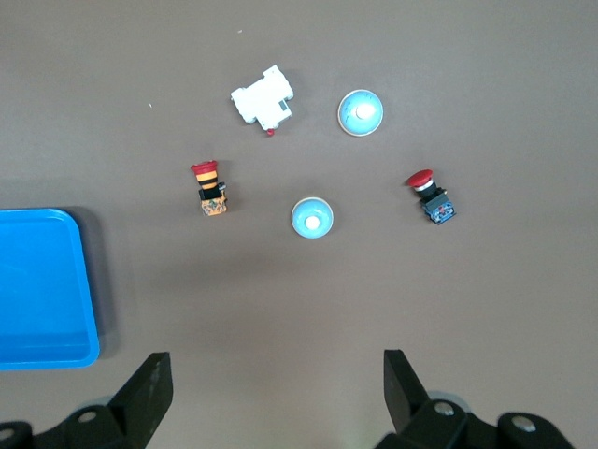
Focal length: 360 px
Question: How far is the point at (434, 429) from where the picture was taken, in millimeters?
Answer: 95

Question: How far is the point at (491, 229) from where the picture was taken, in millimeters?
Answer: 559

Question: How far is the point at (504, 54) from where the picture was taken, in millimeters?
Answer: 505

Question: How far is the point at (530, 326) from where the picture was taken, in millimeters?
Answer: 593

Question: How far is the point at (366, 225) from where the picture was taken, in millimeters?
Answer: 562

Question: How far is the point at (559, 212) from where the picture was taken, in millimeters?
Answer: 551

